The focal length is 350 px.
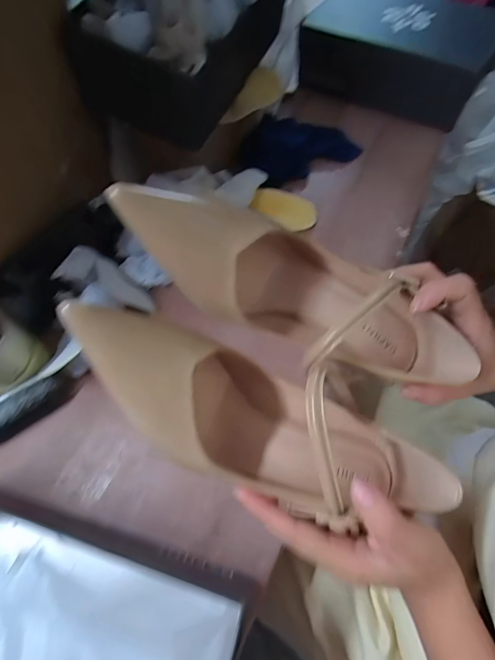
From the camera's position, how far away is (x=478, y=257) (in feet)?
3.30

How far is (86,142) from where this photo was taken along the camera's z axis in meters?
0.49

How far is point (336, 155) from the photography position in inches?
21.93

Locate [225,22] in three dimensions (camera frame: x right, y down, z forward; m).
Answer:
(-0.023, -0.320, 0.362)

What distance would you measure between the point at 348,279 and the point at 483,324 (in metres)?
0.10

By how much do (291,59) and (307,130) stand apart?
6.07 inches

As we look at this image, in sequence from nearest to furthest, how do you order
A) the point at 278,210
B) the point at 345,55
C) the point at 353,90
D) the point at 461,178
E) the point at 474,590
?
the point at 474,590, the point at 278,210, the point at 345,55, the point at 353,90, the point at 461,178

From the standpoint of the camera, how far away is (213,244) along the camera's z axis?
206 mm

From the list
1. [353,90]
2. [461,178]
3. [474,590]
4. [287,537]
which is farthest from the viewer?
[461,178]

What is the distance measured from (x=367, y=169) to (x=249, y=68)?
0.23 metres

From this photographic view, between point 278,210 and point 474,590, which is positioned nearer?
point 474,590

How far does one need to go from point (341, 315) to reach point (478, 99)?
0.79 metres

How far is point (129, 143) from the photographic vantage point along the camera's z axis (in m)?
0.47

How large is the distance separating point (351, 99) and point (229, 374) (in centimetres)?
64.8

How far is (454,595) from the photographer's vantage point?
0.22m

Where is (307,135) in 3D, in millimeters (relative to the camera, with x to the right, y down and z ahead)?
(95, -308, 552)

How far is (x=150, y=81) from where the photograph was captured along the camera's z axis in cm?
36.7

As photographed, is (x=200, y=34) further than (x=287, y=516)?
Yes

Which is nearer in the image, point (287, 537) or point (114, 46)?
point (287, 537)

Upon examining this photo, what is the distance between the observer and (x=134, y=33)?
1.120 feet

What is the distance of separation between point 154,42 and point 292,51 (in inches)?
13.87

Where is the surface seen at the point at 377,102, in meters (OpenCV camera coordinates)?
(0.245, -0.430, 0.657)

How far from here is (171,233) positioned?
199 millimetres
